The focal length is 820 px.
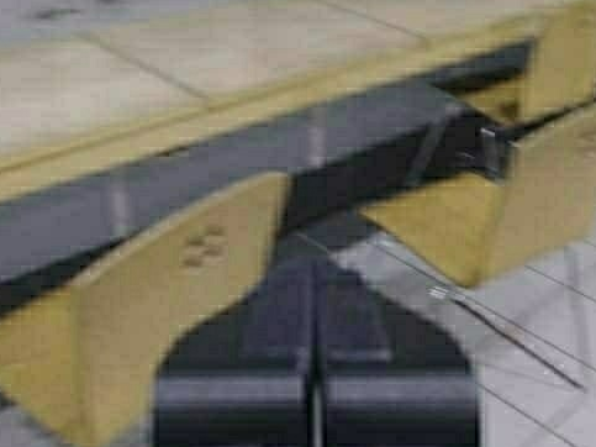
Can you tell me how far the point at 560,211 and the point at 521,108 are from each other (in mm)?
847

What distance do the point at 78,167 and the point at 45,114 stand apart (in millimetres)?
176

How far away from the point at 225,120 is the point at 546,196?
2.039 feet

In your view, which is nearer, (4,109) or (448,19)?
(4,109)

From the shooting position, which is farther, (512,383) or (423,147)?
(423,147)

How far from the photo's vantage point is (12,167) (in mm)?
1398

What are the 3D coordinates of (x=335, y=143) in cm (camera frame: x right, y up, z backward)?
(11.0, 23.7, -244.5)

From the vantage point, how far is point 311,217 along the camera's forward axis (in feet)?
8.202

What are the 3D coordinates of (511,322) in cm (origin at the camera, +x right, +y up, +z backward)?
(55.1, -25.7, -209.4)

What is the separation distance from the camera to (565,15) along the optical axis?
6.771 feet

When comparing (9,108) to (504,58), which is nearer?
(9,108)

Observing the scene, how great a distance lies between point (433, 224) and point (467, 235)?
7.8cm

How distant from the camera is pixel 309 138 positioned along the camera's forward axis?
7.768ft

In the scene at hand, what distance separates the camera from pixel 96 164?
1.478 metres

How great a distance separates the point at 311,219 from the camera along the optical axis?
2.502 metres

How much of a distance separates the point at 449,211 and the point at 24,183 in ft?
2.936

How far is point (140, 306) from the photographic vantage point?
1.049 meters

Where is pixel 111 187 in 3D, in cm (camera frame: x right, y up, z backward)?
(-44.7, 8.7, -199.0)

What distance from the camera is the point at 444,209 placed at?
71.39 inches

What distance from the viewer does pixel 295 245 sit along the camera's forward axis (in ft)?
7.900

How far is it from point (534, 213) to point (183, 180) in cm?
95.6
